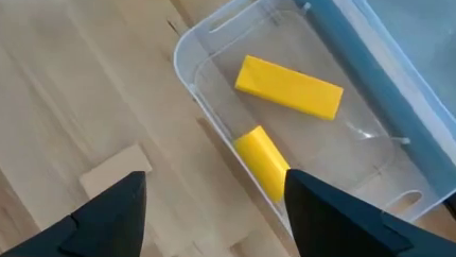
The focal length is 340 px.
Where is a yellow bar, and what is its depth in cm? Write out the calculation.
Position in the image: (261, 156)
Edges: (252, 174), (281, 153)
Size in the image = √((281 - 252)² + (174 - 153)²) = 36 px
Actual size ≈ 3.0 cm
Distance from the camera = focal length · actual size / size in the image = 340 · 3.0 / 36 = 28.3 cm
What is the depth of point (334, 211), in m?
0.076
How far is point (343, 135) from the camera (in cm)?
31.7
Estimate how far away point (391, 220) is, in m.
0.071
